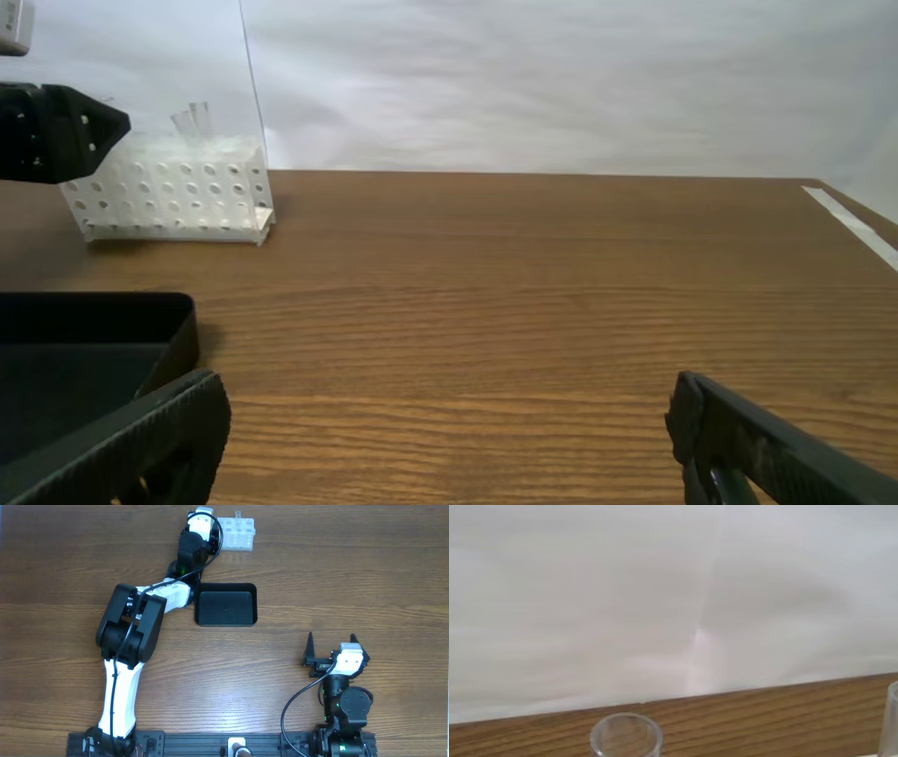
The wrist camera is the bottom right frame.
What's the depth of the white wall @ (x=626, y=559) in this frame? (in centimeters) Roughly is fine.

24 cm or so.

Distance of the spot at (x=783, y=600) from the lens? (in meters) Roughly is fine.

0.30 m.

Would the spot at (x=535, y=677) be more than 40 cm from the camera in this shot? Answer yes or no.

no

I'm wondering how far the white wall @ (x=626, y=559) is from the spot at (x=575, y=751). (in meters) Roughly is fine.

About 0.13 m apart.

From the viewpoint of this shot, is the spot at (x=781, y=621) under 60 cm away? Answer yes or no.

yes

